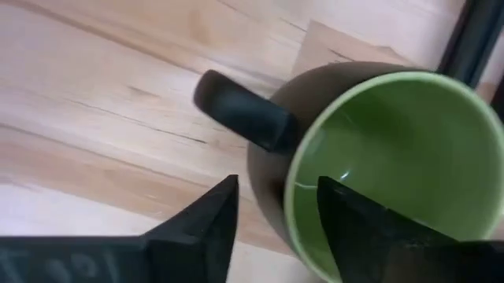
Do we move right or left to line up with the dark green mug at pixel (378, 158)? Reply in plain English.
=> Easy: right.
how far ahead along the gripper direction is the dark green mug at pixel (378, 158)
Answer in inches. No need to be exact. Reply in plain English.
=> Around 2 inches to go.
